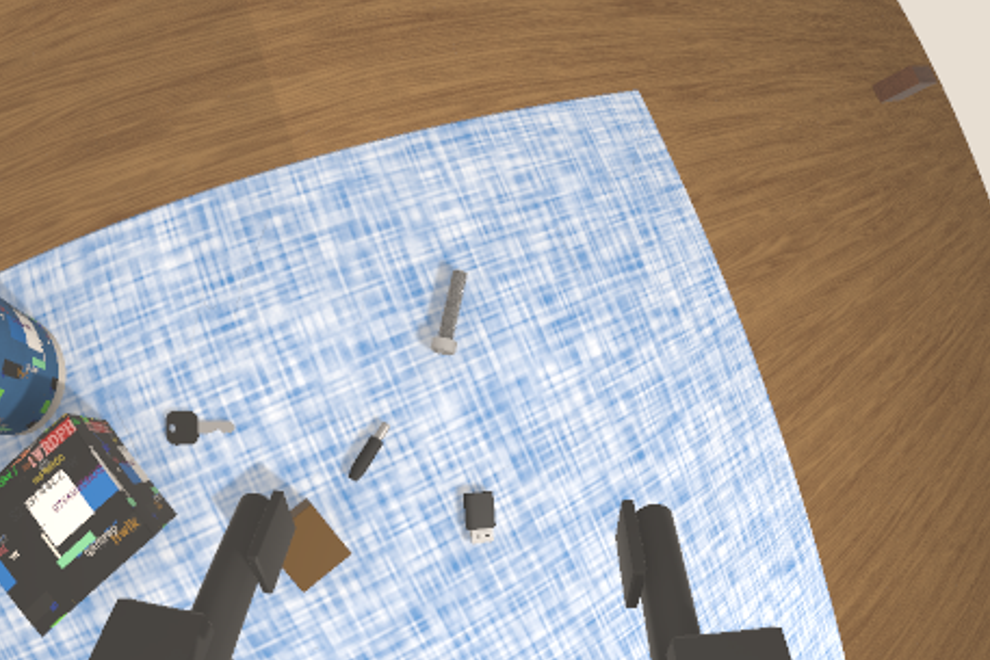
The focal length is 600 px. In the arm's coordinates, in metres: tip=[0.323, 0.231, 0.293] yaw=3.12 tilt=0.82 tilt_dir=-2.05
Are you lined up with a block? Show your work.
Block: at (313, 548)
Where the gripper would land if it went straight down: (317, 469)
Gap right in the image ≈ -0.006 m
Gap up in the image ≈ -0.041 m
Image right, in the arm's axes = (cos(yaw), sin(yaw)) = (cos(3.12), sin(3.12)) = (-1.000, 0.022)
Image up, in the arm's axes = (-sin(yaw), cos(yaw)) = (-0.022, -1.000)
Move = gap right × image right + gap up × image up = -0.006 × (-1.000, 0.022) + (-0.041) × (-0.022, -1.000) = (0.007, 0.041) m
Goal = tip + move = (0.323, 0.231) + (0.007, 0.041) = (0.330, 0.272) m
Distance to move = √(0.007² + 0.041²) = 0.042 m
Lined up (within 0.02 m)? 0.042 ≥ 0.02, so no
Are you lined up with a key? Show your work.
Key: at (191, 427)
Where the gripper would land if it went straight down: (317, 469)
Gap right in the image ≈ -0.073 m
Gap up in the image ≈ 0.019 m
Image right, in the arm's axes = (cos(yaw), sin(yaw)) = (cos(3.12), sin(3.12)) = (-1.000, 0.022)
Image up, in the arm's axes = (-sin(yaw), cos(yaw)) = (-0.022, -1.000)
Move = gap right × image right + gap up × image up = -0.073 × (-1.000, 0.022) + 0.019 × (-0.022, -1.000) = (0.073, -0.021) m
Goal = tip + move = (0.323, 0.231) + (0.073, -0.021) = (0.396, 0.210) m
Distance to move = √(0.073² + (-0.021)²) = 0.076 m
Lined up (within 0.02 m)? 0.076 ≥ 0.02, so no
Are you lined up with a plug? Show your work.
Plug: at (369, 453)
Where the gripper would land if it went straight down: (317, 469)
Gap right in the image ≈ 0.029 m
Gap up in the image ≈ 0.011 m
Image right, in the arm's axes = (cos(yaw), sin(yaw)) = (cos(3.12), sin(3.12)) = (-1.000, 0.022)
Image up, in the arm's axes = (-sin(yaw), cos(yaw)) = (-0.022, -1.000)
Move = gap right × image right + gap up × image up = 0.029 × (-1.000, 0.022) + 0.011 × (-0.022, -1.000) = (-0.029, -0.010) m
Goal = tip + move = (0.323, 0.231) + (-0.029, -0.010) = (0.294, 0.221) m
Distance to move = √((-0.029)² + (-0.010)²) = 0.031 m
Lined up (within 0.02 m)? 0.031 ≥ 0.02, so no
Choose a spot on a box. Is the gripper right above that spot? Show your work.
Box: at (63, 518)
Where the gripper would land if it went straight down: (317, 469)
Gap right in the image ≈ -0.124 m
Gap up in the image ≈ -0.026 m
Image right, in the arm's axes = (cos(yaw), sin(yaw)) = (cos(3.12), sin(3.12)) = (-1.000, 0.022)
Image up, in the arm's axes = (-sin(yaw), cos(yaw)) = (-0.022, -1.000)
Move = gap right × image right + gap up × image up = -0.124 × (-1.000, 0.022) + (-0.026) × (-0.022, -1.000) = (0.125, 0.023) m
Goal = tip + move = (0.323, 0.231) + (0.125, 0.023) = (0.448, 0.254) m
Distance to move = √(0.125² + 0.023²) = 0.127 m
Lined up (within 0.02 m)? 0.127 ≥ 0.02, so no
